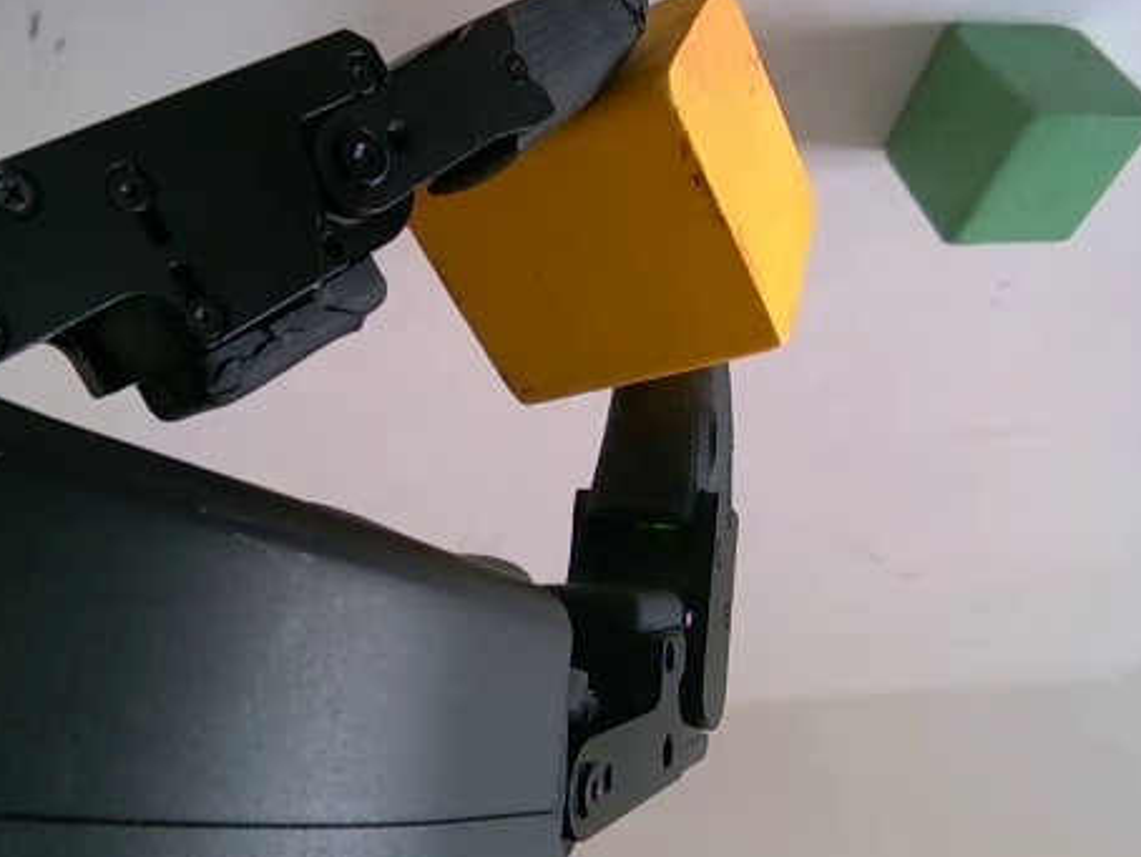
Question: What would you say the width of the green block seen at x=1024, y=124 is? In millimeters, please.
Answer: 60

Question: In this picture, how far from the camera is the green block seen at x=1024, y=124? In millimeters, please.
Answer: 258

